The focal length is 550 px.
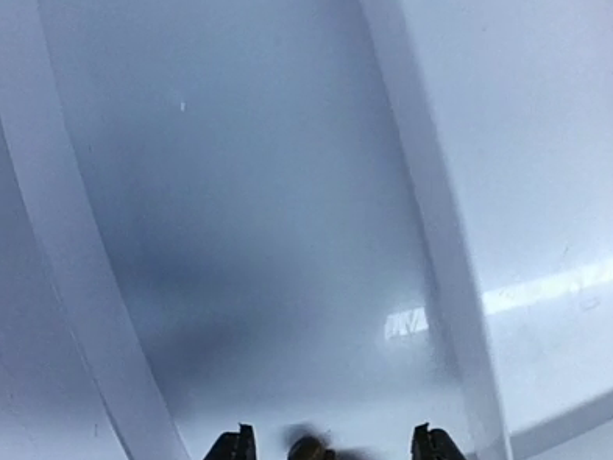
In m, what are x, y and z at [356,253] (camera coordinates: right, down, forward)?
(0.012, 0.006, 0.135)

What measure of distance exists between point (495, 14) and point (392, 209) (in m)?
0.057

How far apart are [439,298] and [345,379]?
3.2 cm

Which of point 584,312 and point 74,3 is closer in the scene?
point 74,3

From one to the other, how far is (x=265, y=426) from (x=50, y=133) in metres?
0.094

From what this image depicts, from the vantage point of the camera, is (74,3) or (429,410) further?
(429,410)

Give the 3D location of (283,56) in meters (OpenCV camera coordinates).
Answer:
(-0.006, -0.041, 0.126)

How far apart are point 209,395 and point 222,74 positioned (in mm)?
82

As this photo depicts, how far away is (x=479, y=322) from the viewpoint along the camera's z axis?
0.462ft

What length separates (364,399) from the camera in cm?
14.2

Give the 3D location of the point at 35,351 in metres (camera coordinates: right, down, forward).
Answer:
(-0.073, 0.034, 0.135)

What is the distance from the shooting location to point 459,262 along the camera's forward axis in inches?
5.41

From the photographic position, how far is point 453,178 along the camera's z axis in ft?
0.438

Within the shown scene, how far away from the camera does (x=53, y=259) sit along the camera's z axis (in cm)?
13.1

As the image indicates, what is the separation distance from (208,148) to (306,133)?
2.4 centimetres

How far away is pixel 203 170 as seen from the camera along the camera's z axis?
0.129 m

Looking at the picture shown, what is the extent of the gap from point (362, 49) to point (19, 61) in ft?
0.283

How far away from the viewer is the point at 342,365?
5.52 inches

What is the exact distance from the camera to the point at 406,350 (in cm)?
14.1

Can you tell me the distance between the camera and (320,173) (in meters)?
0.131
